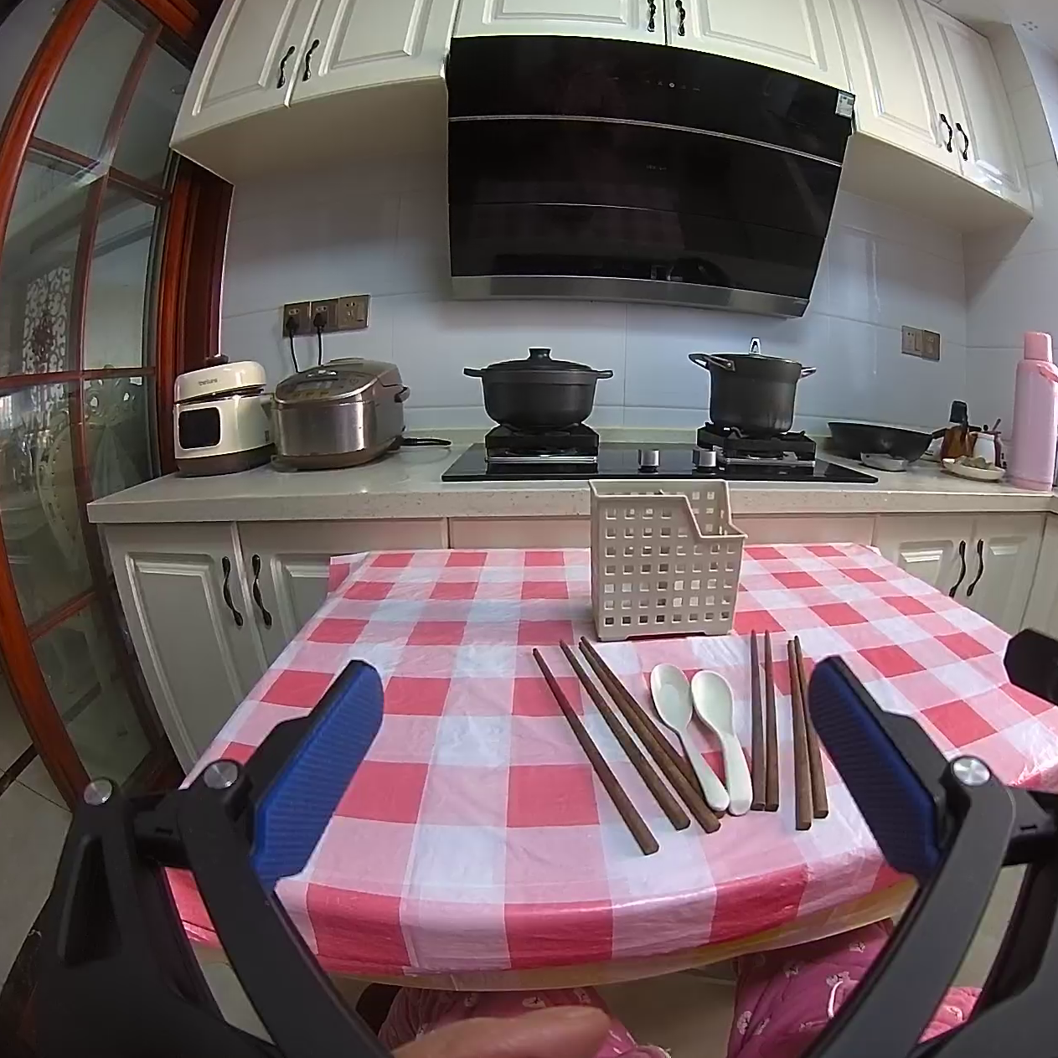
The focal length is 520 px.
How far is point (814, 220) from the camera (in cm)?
102.9
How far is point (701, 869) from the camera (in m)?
0.236
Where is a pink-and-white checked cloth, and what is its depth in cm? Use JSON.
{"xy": [474, 843], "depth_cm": 25.2}
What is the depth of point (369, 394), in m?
0.927
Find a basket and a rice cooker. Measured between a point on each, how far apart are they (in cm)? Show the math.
Basket: pixel (665, 549), depth ≈ 48.5 cm
Rice cooker: pixel (223, 431), depth ≈ 86.8 cm
Difference in the image plane ≈ 87.4 cm
Depth difference = 86.8 - 48.5 = 38.3 cm
Distance = √(difference in the image plane² + depth difference²) = √(87.4² + 38.3²) = 95.4 cm
